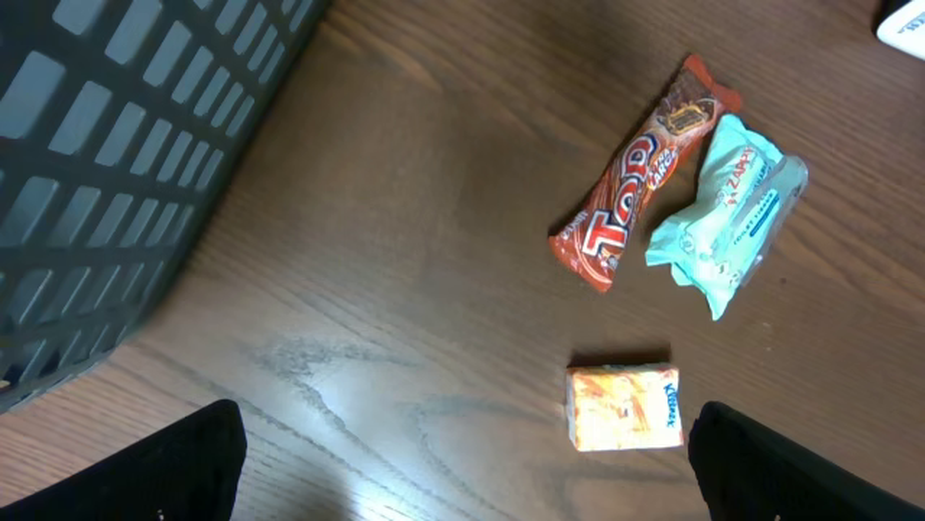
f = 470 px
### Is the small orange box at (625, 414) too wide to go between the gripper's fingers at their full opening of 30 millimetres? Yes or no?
Yes.

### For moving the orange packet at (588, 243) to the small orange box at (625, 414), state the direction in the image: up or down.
Down.

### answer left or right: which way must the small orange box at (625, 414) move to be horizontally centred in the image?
Left.

